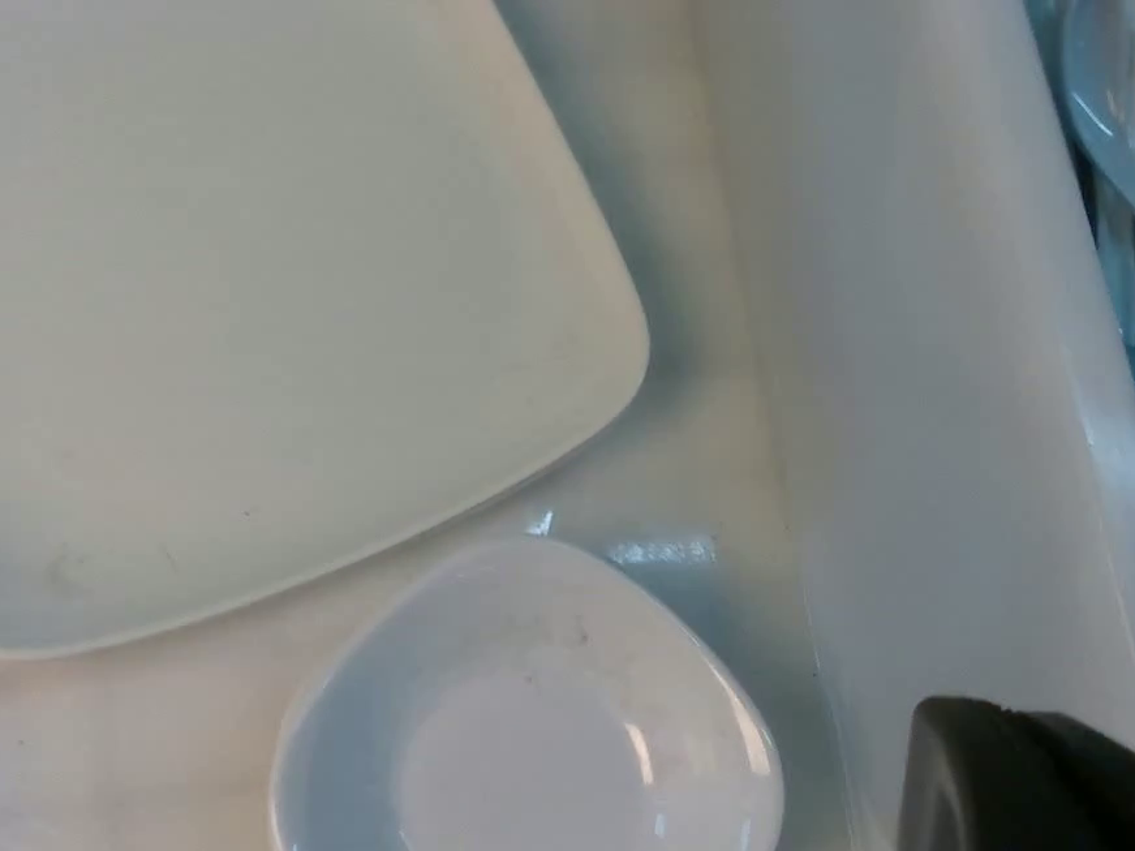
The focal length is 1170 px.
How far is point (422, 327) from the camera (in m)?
0.383
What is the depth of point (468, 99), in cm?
40.2
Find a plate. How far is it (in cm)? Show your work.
Position in the image: (531, 773)
Endpoints: (283, 738), (769, 738)
Size in the image = 769 − 283 = 486 px
True size ≈ 13.4 cm
Distance from the camera = focal length × true size ÷ size in the image = 1170 × 13.4 ÷ 486 = 32.3 cm
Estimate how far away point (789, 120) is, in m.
0.377
